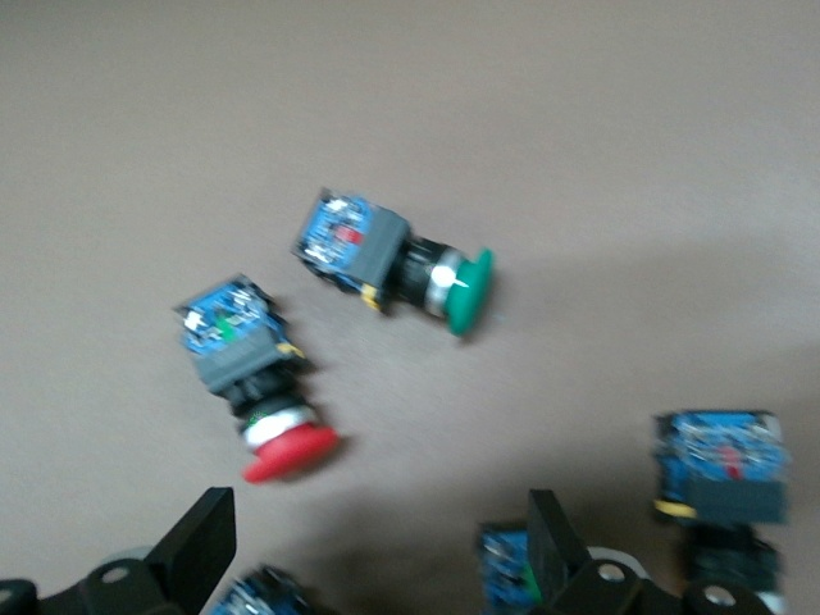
[request] Reading the scene right to left like a line of text, which comes first, the yellow-capped button near 718,475 or the green-capped button near 396,264?
[reply] the yellow-capped button
[request] In Hebrew reading order, which of the yellow-capped button near 718,475 or the green-capped button near 396,264 would be read first?
[reply] the yellow-capped button
[request] Which of the yellow-capped button near 718,475 or the red-capped button near 256,370 would a wiper moving downward from the image's top border reach sooner?
[reply] the red-capped button
[request] If you crop this photo from the top edge downward, is the yellow-capped button near 718,475 the last of the two to be cut away, compared with the green-capped button near 396,264?
[reply] yes
[request] A graduated filter darkens the photo progressively toward its top edge. Which of the green-capped button near 396,264 or the red-capped button near 256,370 gets darkened more?
[reply] the green-capped button
